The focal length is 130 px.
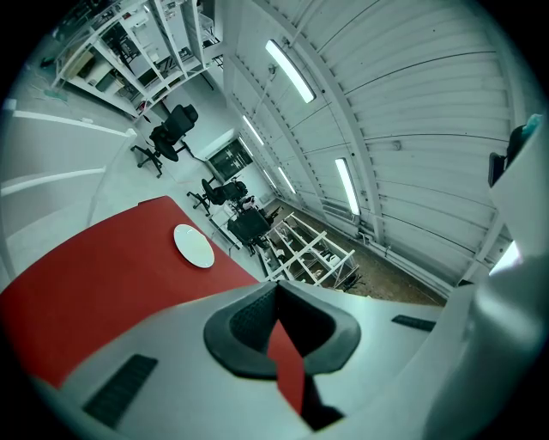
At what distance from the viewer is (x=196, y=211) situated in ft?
7.14

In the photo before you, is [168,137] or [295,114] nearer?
[168,137]

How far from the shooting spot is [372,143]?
4.845 ft

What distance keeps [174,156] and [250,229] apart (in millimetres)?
1642

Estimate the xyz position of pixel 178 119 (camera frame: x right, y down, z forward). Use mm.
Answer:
(-1456, -1531, 1440)

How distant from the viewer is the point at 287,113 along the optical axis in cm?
247.8

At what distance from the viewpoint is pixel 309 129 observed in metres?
2.37

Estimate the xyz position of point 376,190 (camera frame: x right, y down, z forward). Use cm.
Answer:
(179.0, -50.8, 190.3)

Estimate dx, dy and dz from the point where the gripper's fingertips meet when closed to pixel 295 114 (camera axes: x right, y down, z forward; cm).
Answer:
(46.0, -229.9, 221.9)

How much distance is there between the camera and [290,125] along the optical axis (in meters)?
2.72

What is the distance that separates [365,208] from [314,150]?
5.722 feet

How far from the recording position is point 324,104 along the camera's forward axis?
1.62 metres

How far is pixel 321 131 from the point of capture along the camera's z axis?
2153 millimetres

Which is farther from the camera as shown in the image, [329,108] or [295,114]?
[295,114]

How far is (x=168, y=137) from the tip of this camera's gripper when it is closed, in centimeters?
261.8

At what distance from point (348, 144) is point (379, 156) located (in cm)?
57.3

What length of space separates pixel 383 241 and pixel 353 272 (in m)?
0.98

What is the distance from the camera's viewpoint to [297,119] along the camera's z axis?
2417 mm

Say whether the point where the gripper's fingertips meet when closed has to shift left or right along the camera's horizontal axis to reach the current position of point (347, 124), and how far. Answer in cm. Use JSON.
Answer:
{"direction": "right", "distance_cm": 101.6}

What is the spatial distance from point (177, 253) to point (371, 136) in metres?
2.35

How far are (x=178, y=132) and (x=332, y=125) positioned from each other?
8.425 ft

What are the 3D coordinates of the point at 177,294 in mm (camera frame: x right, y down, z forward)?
(-185, 144, 196)

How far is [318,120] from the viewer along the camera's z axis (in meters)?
2.00
